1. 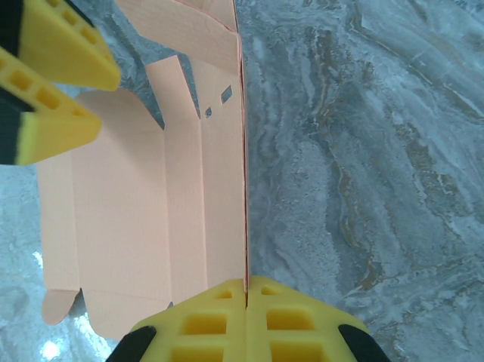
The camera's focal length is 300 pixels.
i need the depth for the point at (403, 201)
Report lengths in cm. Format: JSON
{"result_cm": 31.6}
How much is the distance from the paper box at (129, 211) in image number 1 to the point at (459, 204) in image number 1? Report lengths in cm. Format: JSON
{"result_cm": 33.6}
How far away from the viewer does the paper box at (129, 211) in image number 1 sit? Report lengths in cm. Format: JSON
{"result_cm": 24.3}
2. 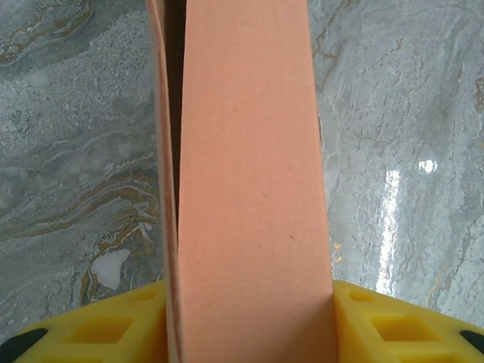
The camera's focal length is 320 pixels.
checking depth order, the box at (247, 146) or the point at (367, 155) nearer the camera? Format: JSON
{"result": "box at (247, 146)"}
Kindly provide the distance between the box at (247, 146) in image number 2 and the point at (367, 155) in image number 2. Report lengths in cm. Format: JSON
{"result_cm": 14.1}
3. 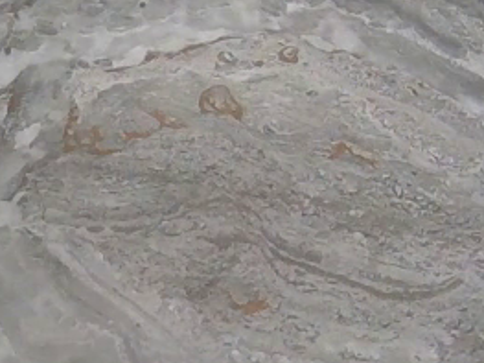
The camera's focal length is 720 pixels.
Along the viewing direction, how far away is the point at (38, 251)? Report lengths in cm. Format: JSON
{"result_cm": 18.7}
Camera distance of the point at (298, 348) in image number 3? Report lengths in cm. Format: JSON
{"result_cm": 17.7}
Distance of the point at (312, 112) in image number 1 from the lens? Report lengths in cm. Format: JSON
{"result_cm": 34.4}
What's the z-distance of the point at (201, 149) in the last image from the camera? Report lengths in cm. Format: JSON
{"result_cm": 21.9}
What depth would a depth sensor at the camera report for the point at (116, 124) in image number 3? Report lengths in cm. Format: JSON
{"result_cm": 22.3}
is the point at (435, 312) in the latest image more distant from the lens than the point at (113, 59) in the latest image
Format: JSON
{"result": false}
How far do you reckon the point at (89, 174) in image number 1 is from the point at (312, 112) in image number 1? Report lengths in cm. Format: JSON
{"result_cm": 24.3}
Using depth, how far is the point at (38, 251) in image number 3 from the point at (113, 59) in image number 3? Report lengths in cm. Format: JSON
{"result_cm": 8.3}
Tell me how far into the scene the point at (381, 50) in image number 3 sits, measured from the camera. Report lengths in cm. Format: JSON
{"result_cm": 25.9}
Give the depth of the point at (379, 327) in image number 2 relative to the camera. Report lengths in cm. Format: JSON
{"result_cm": 6.8}
